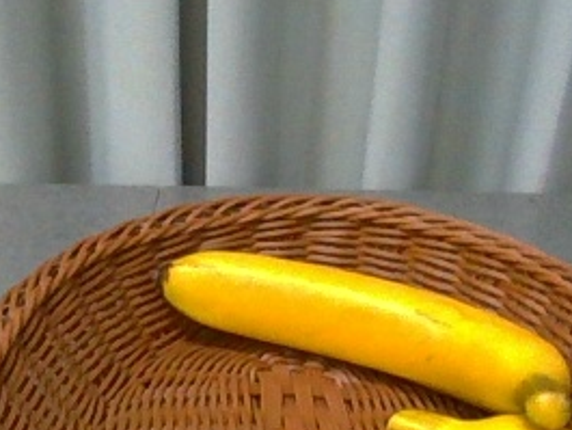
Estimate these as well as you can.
[request] With x increasing rightward, is the step dx from the image centre to the smooth bright-yellow banana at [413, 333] positive?
[reply] yes
[request] Which side of the image centre has room free of the smooth bright-yellow banana, right or left?
[reply] left
